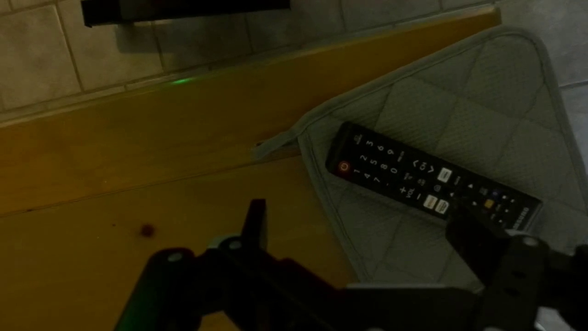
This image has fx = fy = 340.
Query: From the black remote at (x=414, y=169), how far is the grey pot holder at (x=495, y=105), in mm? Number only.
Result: 92
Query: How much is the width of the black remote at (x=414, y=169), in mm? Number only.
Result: 44
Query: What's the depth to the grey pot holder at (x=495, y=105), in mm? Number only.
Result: 284
